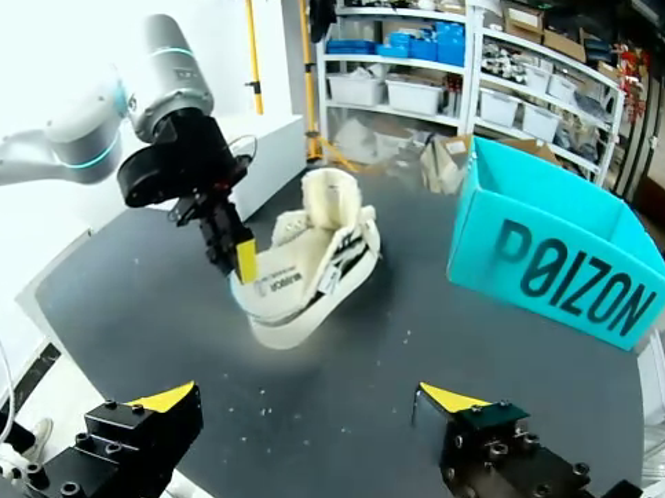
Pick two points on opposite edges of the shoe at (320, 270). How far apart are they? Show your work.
Actual size ≈ 12.3 cm
Opposite edges: (273, 235), (350, 292)
Size in the image = √((350 − 273)² + (292 − 235)²) = 96 px
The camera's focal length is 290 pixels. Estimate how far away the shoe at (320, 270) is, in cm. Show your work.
Depth = focal length × actual size ÷ size in the image = 290 × 12.3 ÷ 96 = 37.2 cm
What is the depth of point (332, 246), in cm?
31.6
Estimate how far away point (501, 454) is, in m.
0.055
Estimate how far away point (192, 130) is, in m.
0.230
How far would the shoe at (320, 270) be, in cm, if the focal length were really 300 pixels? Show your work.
Depth = focal length × actual size ÷ size in the image = 300 × 12.3 ÷ 96 = 38.4 cm
